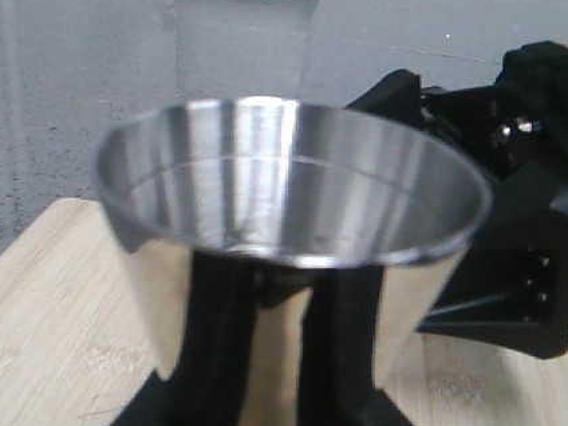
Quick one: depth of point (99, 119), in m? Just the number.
0.467
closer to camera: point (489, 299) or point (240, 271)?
point (240, 271)
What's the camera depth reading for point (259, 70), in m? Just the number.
0.615
